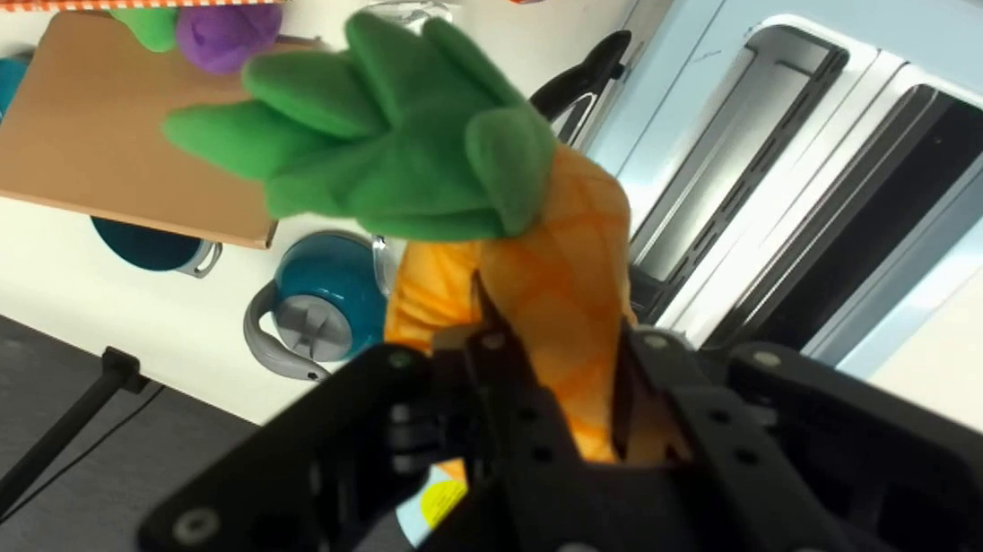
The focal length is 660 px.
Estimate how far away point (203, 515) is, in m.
0.085
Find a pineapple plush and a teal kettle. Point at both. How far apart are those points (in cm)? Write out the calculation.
Pineapple plush: at (387, 133), depth ≈ 14.9 cm
Teal kettle: at (323, 297), depth ≈ 56.7 cm
Gap in the image plane ≈ 10.6 cm
Depth gap = 56.7 - 14.9 = 41.8 cm
Distance = √(gap in the image plane² + depth gap²) = √(10.6² + 41.8²) = 43.1 cm
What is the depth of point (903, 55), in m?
0.278
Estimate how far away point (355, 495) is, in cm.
10.7
